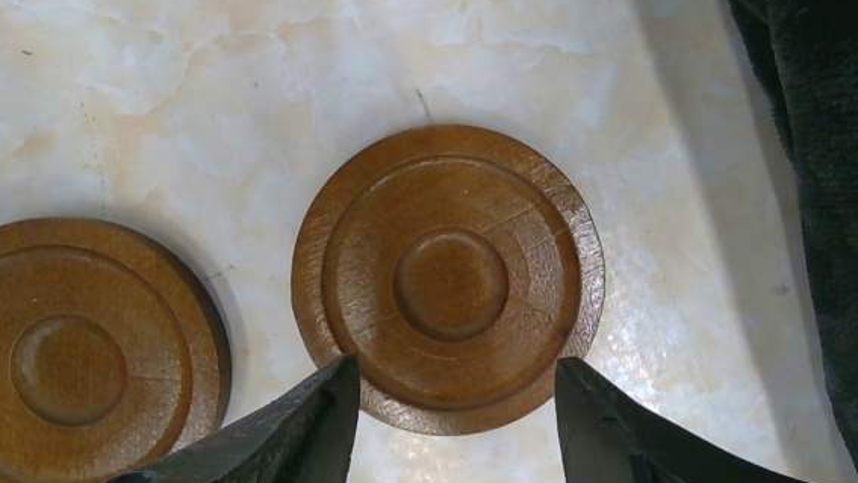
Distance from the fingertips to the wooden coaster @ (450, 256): 7 cm.
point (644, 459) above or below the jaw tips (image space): Below.
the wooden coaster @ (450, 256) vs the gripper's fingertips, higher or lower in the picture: Higher.
